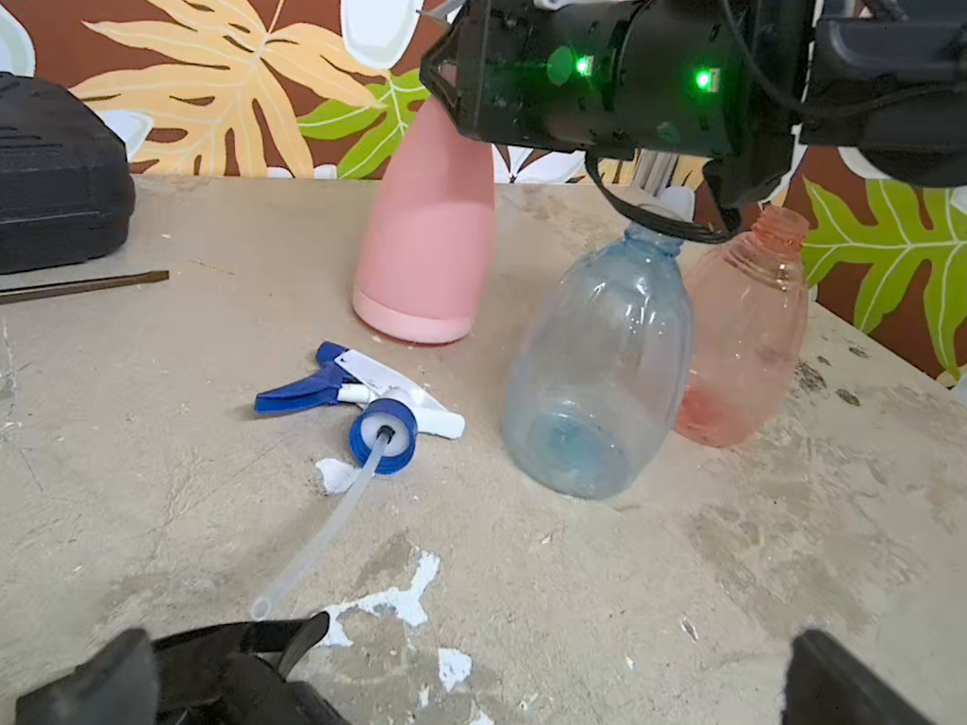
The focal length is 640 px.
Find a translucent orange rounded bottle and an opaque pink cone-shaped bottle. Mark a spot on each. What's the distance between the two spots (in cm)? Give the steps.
Translucent orange rounded bottle: at (743, 329), depth ~ 37.1 cm
Opaque pink cone-shaped bottle: at (424, 242), depth ~ 36.4 cm
Gap across the image ~ 19.3 cm
Depth gap = 37.1 - 36.4 = 0.7 cm
Distance = sqrt(gap across the image**2 + depth gap**2) = sqrt(19.3**2 + 0.7**2) = 19.3 cm
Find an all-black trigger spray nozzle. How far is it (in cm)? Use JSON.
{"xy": [258, 720], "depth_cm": 18.2}
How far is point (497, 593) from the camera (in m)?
0.271
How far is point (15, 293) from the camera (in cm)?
33.6
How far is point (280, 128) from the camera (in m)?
0.579
